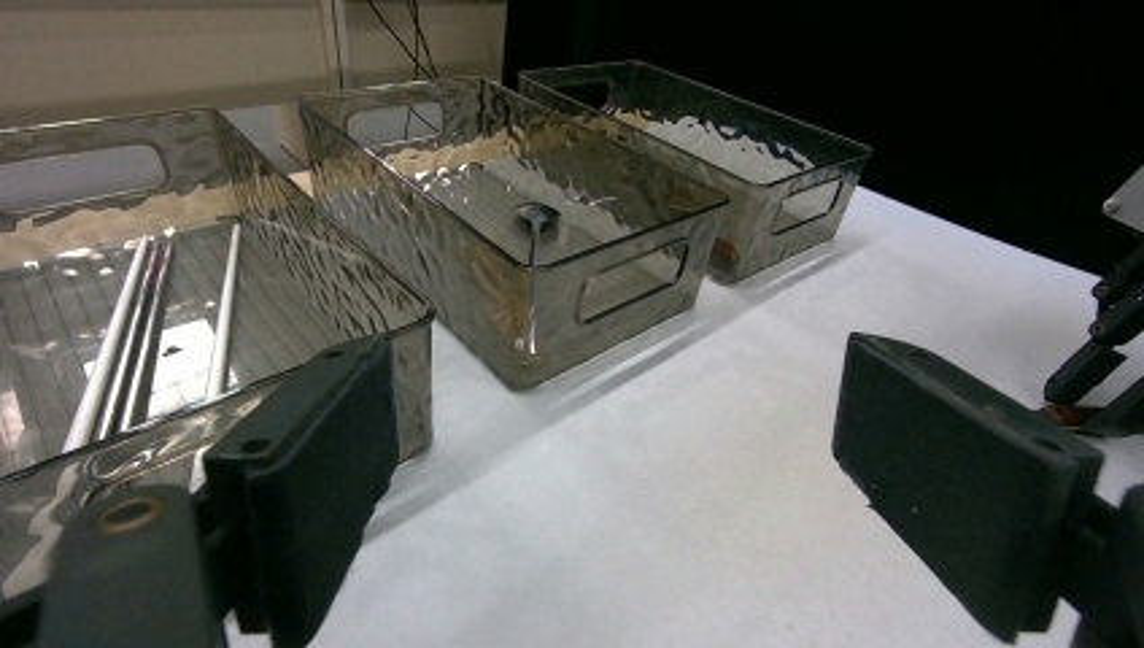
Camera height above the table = 8.3 inches
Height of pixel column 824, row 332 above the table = 0.0 inches
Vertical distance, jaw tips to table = 5.5 inches
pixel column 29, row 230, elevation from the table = 0.9 inches
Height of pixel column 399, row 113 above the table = 2.2 inches
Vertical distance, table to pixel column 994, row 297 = 0.0 inches
